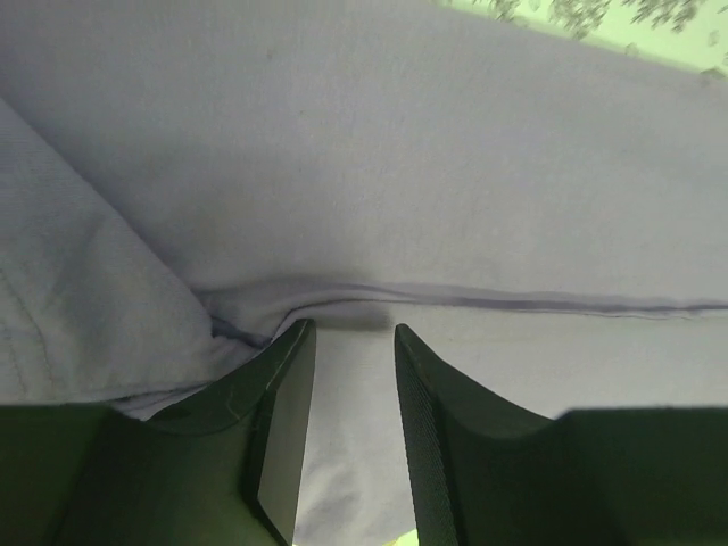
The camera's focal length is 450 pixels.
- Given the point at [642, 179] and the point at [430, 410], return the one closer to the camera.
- the point at [430, 410]
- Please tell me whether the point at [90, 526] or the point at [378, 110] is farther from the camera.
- the point at [378, 110]
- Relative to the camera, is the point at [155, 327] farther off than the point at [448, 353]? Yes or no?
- no
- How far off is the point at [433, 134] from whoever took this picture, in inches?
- 5.7 inches
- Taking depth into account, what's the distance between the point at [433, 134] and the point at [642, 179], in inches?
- 4.0 inches
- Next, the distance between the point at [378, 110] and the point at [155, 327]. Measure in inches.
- 3.6 inches
